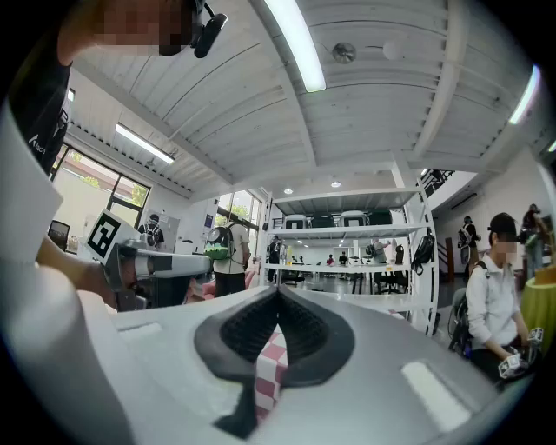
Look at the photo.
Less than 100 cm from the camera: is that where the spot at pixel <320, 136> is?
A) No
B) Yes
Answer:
A
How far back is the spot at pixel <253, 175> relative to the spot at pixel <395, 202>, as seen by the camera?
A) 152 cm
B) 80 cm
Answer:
A
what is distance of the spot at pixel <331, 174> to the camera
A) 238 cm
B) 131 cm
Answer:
A
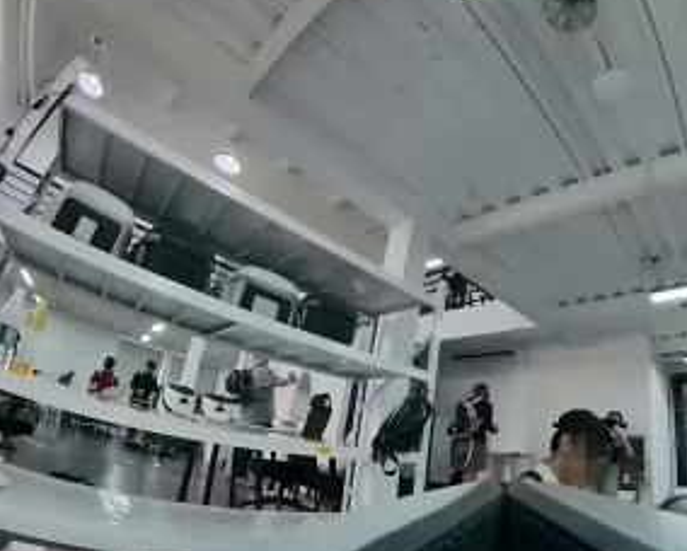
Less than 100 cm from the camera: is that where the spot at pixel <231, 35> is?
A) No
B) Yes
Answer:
A
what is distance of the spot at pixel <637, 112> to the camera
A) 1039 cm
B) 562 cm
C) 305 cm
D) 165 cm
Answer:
D
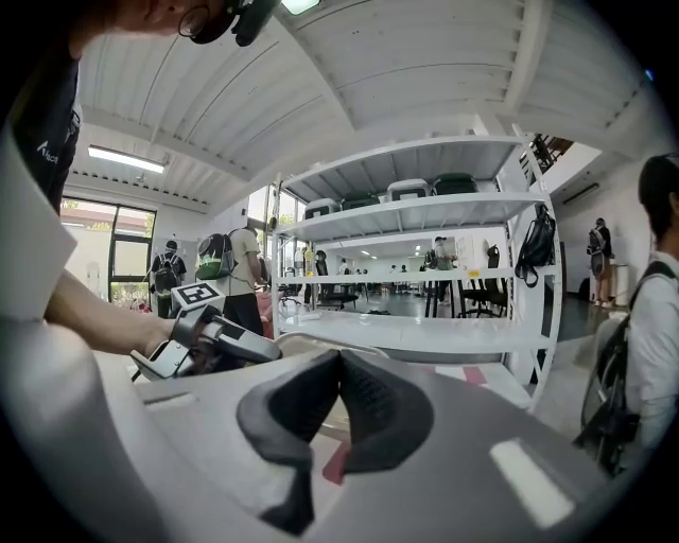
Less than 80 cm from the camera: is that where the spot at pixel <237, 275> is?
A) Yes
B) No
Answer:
B
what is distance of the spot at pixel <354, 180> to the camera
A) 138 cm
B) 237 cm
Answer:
A
